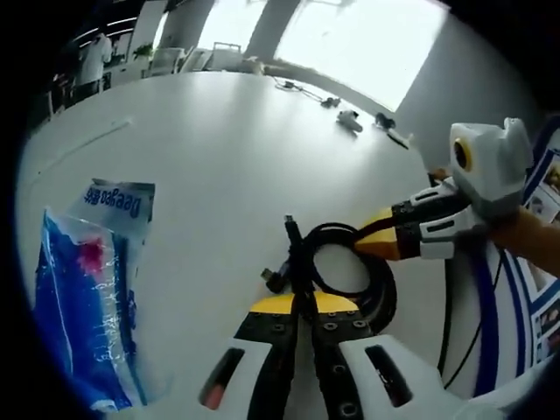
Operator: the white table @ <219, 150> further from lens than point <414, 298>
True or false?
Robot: true
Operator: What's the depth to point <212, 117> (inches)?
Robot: Close to 11.2 in.
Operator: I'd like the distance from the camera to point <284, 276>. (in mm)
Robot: About 128 mm from the camera.
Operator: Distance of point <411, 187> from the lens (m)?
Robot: The depth is 0.417 m.
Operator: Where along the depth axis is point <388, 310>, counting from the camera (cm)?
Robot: Estimated at 14.3 cm.
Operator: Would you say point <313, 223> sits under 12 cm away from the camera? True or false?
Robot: false
